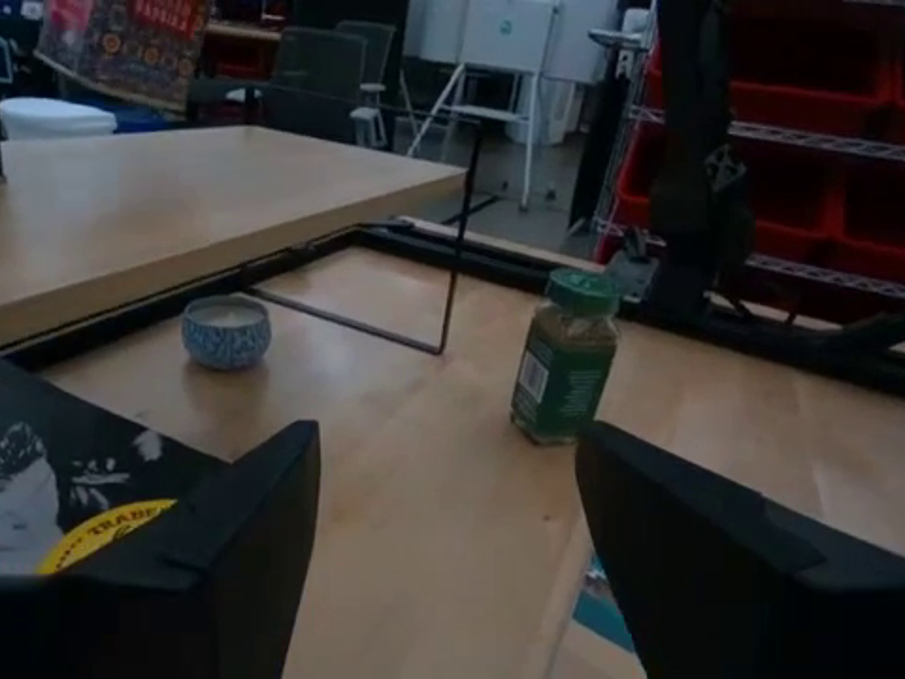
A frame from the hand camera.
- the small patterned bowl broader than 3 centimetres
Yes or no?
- yes
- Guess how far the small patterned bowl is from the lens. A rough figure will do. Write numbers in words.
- forty-three centimetres
